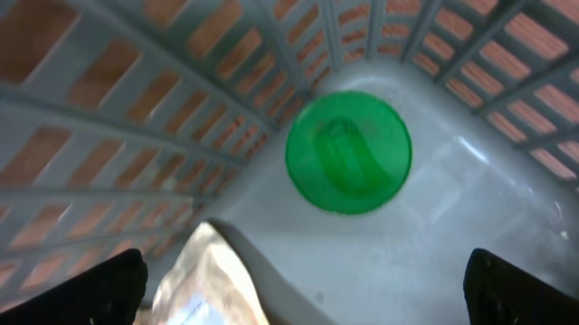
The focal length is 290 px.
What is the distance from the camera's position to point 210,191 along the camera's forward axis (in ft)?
0.72

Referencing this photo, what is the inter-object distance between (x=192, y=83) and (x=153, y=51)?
0.083 feet

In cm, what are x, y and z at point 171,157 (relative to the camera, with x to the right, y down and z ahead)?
(-6.2, -0.3, 15.2)

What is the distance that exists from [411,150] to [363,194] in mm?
33

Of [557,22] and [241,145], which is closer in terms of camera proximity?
[557,22]

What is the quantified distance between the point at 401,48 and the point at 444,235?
140mm

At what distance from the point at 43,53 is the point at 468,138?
241 millimetres

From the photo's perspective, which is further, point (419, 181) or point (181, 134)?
point (419, 181)

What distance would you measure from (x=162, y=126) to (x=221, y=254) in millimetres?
134

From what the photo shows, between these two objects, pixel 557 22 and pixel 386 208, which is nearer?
pixel 557 22

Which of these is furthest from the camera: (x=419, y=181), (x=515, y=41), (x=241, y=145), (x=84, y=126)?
(x=419, y=181)

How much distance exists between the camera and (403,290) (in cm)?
22.2

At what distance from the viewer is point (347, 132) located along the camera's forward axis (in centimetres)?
15.3

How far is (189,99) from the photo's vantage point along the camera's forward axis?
13.1 cm

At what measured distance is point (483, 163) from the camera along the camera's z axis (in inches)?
8.46

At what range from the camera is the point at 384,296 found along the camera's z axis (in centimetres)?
22.4

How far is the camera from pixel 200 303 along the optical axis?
226 mm

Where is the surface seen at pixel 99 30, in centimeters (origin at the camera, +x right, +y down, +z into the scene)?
(-5.4, -3.8, 8.2)

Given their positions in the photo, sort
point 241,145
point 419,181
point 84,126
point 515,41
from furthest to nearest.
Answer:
point 419,181, point 241,145, point 515,41, point 84,126

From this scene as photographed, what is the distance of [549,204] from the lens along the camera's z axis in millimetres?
203

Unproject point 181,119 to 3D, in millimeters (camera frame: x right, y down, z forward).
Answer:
(-51, -20, 136)

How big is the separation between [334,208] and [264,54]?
0.09 m

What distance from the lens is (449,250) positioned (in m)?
0.22
